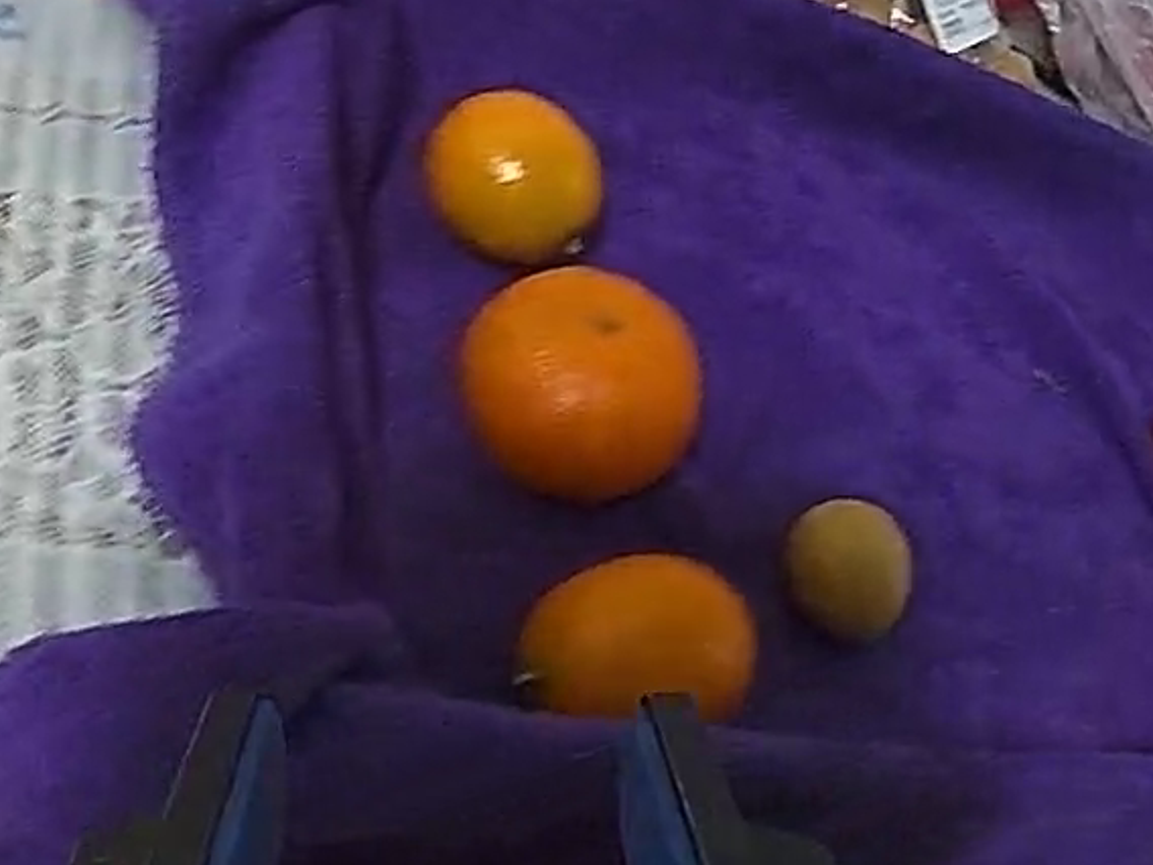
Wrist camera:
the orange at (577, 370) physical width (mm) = 41
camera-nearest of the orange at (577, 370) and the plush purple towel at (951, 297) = orange
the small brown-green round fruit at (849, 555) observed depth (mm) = 212
